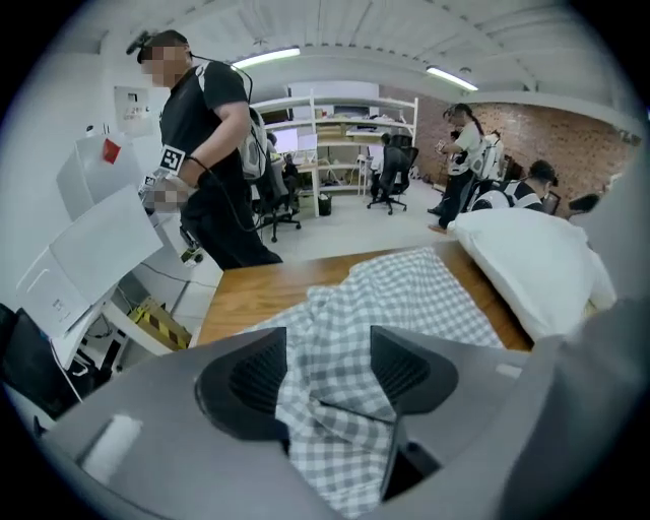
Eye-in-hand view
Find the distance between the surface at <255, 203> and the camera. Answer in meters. 1.65 meters or so.
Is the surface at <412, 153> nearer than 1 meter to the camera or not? No
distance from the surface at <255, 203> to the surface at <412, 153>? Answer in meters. Estimated: 2.24 meters.
